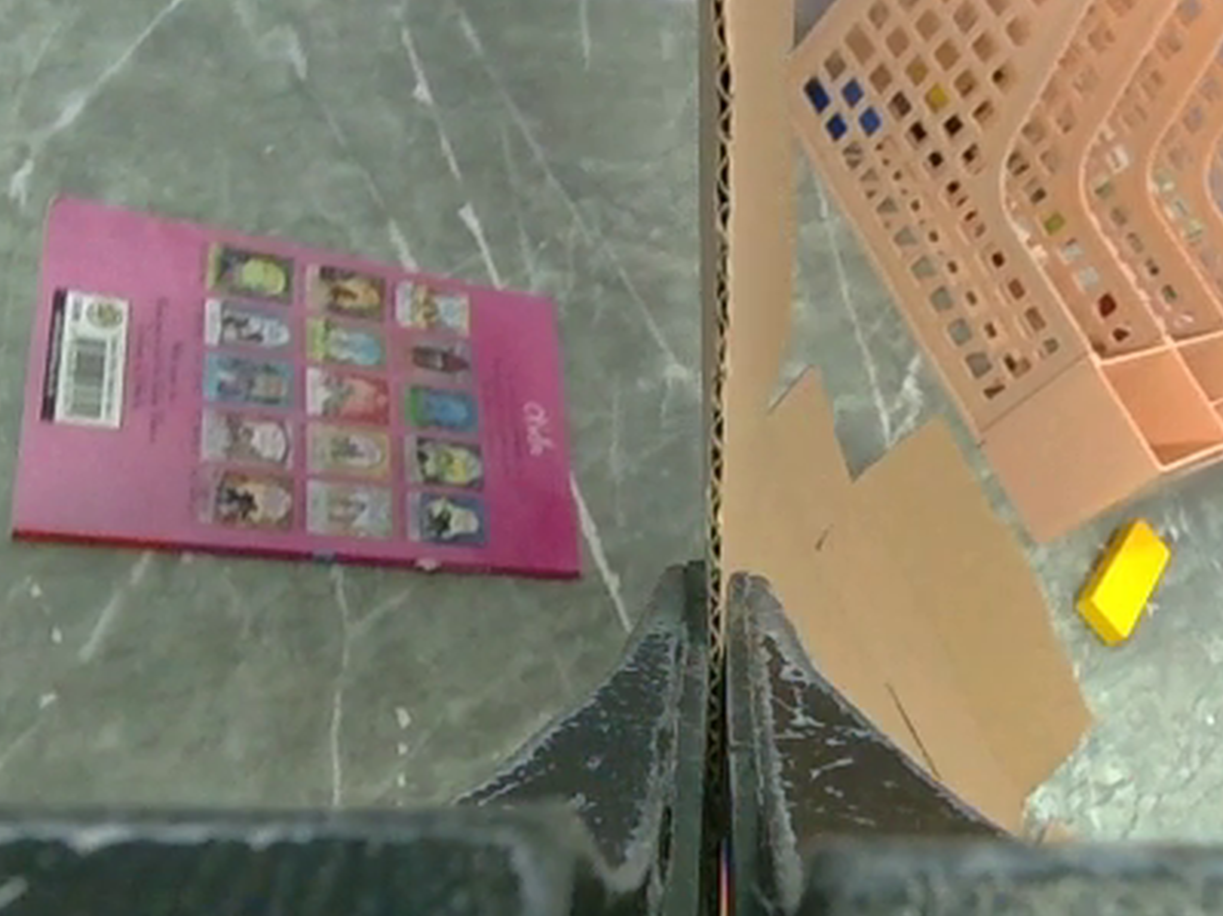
Q: The length of the pink printed card at (249, 393) is what? No need to be exact.
A: 20 centimetres.
Q: What is the distance between the camera and the pink printed card at (249, 393)? No need to be exact.
A: 43 centimetres.
Q: What depth would a depth sensor at the camera report for the cardboard at (908, 592)? No need to be exact.
A: 58 centimetres.
Q: Give the depth of the yellow block at (1114, 598) relative to the camera. No need to be exact.
A: 64 centimetres.
